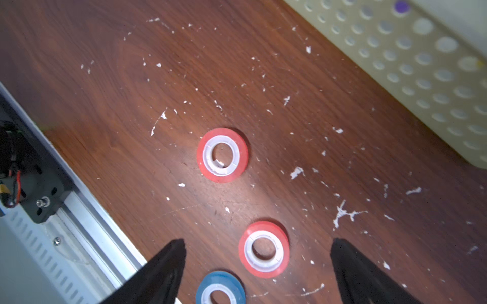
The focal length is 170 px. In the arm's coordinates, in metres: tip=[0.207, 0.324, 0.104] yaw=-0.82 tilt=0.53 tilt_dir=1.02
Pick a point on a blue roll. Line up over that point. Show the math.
Blue roll: at (220, 288)
Where the gripper would land: (269, 208)
Error right in the picture ≈ -0.051 m
Error up in the picture ≈ -0.080 m
Picture right, in the arm's axes = (cos(yaw), sin(yaw)) = (cos(-0.82), sin(-0.82)) = (0.682, -0.731)
Picture up, in the arm's axes = (-sin(yaw), cos(yaw)) = (0.731, 0.682)
Move = error right × picture right + error up × picture up = -0.051 × (0.682, -0.731) + (-0.080) × (0.731, 0.682) = (-0.093, -0.017) m
New position = tip + move = (0.207, 0.324) + (-0.093, -0.017) = (0.114, 0.307) m
Length of the move = √((-0.093)² + (-0.017)²) = 0.095 m
Lined up before the move (within 0.02 m)? 0.095 ≥ 0.02, so no
